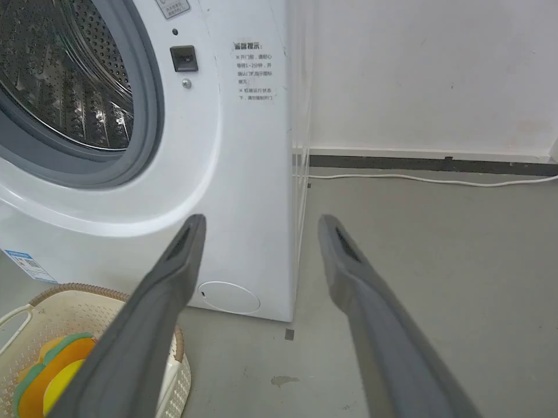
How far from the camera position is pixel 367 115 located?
792 millimetres

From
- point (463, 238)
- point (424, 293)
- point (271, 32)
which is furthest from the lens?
point (463, 238)

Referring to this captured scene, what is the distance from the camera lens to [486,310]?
574 millimetres

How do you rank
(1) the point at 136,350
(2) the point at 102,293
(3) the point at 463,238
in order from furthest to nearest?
(3) the point at 463,238 → (2) the point at 102,293 → (1) the point at 136,350

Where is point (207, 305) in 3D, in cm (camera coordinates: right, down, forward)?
(-14.1, 18.7, 54.3)

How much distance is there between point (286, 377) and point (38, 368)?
41.1 cm

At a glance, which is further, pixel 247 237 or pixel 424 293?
pixel 424 293

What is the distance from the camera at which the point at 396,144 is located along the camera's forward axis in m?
0.836

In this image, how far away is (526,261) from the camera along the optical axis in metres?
0.646

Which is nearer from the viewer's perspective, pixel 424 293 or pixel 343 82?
pixel 424 293

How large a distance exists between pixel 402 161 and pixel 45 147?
2.801 ft

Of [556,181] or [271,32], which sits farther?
[556,181]

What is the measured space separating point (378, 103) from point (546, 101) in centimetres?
38.9

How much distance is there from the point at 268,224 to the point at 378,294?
0.280m

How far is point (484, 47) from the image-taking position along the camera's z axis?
2.124ft

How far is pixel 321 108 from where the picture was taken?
31.25 inches

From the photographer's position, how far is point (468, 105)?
738 mm

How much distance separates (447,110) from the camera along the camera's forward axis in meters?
0.752

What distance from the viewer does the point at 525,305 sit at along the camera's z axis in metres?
0.577

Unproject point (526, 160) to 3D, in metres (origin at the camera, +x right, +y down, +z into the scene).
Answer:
(0.664, -0.131, 0.800)

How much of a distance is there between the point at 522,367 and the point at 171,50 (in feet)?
2.299

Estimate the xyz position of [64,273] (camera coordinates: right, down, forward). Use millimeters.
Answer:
(-451, 137, 554)

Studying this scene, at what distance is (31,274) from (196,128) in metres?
0.610
